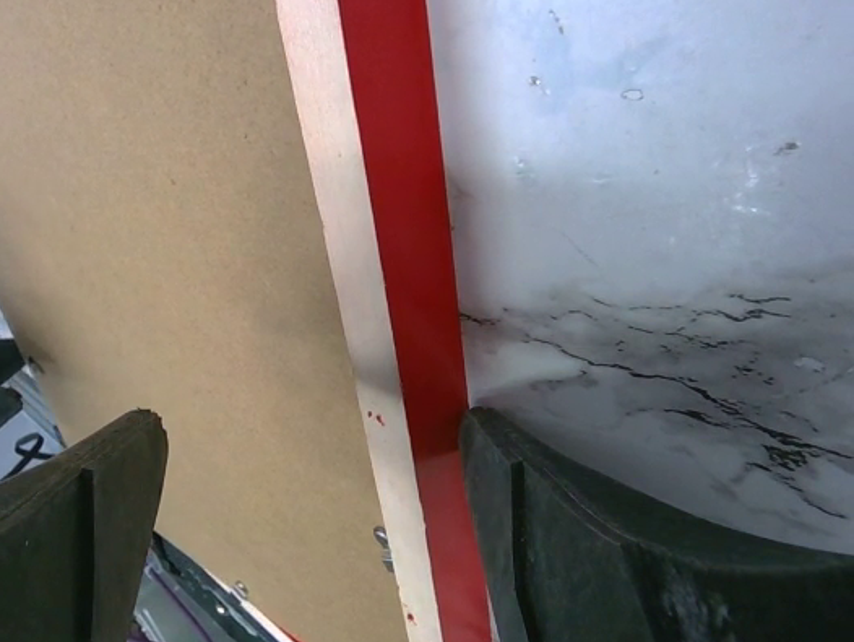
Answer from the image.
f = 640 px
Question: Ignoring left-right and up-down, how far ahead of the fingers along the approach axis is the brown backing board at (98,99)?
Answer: 90 mm

